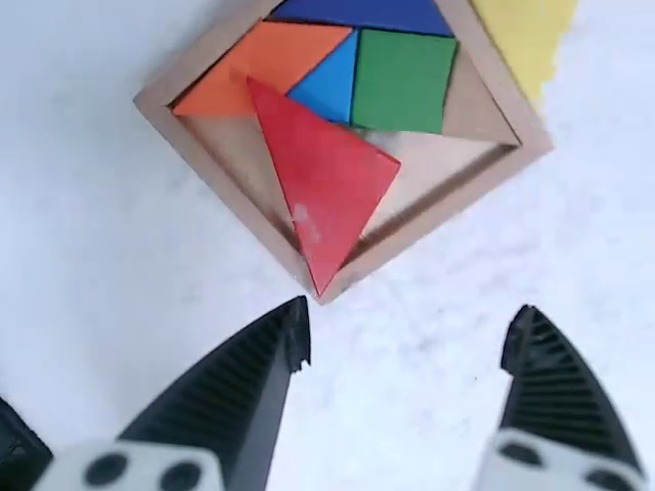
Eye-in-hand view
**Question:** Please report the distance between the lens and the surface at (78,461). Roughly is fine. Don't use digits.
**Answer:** seven centimetres

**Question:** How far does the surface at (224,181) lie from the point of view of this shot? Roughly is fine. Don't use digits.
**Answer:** twenty centimetres

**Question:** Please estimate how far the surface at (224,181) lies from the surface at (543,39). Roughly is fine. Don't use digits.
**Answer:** fourteen centimetres

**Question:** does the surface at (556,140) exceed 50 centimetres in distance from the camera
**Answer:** nope

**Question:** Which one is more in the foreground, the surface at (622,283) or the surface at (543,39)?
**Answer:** the surface at (543,39)

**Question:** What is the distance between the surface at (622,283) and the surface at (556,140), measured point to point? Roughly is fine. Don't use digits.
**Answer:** eight centimetres

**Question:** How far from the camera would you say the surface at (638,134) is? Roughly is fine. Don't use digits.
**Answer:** twenty-one centimetres

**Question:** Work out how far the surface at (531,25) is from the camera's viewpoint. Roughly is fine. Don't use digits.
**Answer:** eighteen centimetres

